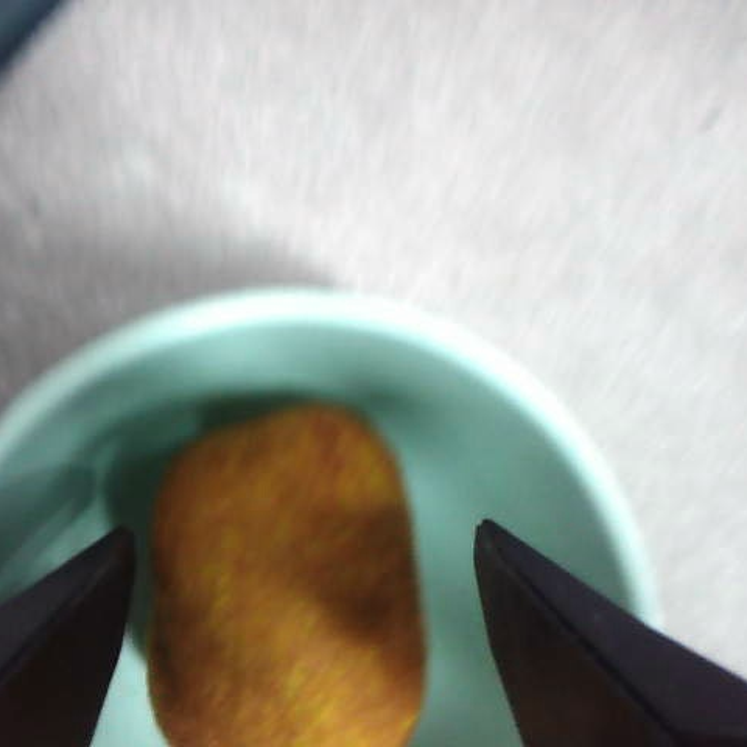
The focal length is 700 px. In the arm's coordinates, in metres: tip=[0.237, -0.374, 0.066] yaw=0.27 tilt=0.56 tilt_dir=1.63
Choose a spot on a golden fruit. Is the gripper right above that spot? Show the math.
Golden fruit: at (288, 578)
Going straight down, the gripper lands at: (313, 544)
Gap right in the image ≈ -0.005 m
Gap up in the image ≈ -0.006 m
Image right, in the arm's axes = (cos(yaw), sin(yaw)) = (cos(0.27), sin(0.27)) = (0.964, 0.267)
Image up, in the arm's axes = (-sin(yaw), cos(yaw)) = (-0.267, 0.964)
Move = gap right × image right + gap up × image up = -0.005 × (0.964, 0.267) + (-0.006) × (-0.267, 0.964) = (-0.003, -0.007) m
Target = tip + move = (0.237, -0.374) + (-0.003, -0.007) = (0.234, -0.381) m
Length of the move = √((-0.003)² + (-0.007)²) = 0.008 m
Lined up (within 0.02 m)? 0.008 < 0.02, so yes
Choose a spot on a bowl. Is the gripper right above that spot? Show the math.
Bowl: at (529, 452)
Going straight down, the gripper lands at: (313, 544)
Gap right in the image ≈ 0.038 m
Gap up in the image ≈ 0.015 m
Image right, in the arm's axes = (cos(yaw), sin(yaw)) = (cos(0.27), sin(0.27)) = (0.964, 0.267)
Image up, in the arm's axes = (-sin(yaw), cos(yaw)) = (-0.267, 0.964)
Move = gap right × image right + gap up × image up = 0.038 × (0.964, 0.267) + 0.015 × (-0.267, 0.964) = (0.033, 0.025) m
Target = tip + move = (0.237, -0.374) + (0.033, 0.025) = (0.270, -0.349) m
Length of the move = √(0.033² + 0.025²) = 0.041 m
Lined up (within 0.02 m)? 0.041 ≥ 0.02, so no
